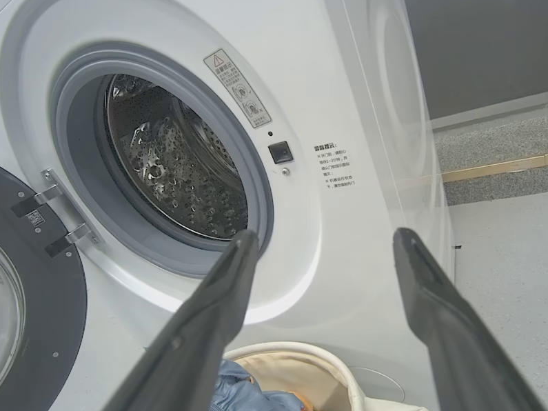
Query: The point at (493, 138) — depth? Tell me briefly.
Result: About 95.0 centimeters.
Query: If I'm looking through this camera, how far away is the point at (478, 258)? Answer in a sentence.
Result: I'd say 74.5 centimeters.
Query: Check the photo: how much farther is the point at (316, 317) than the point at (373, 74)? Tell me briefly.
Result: Just about 13.2 centimeters.
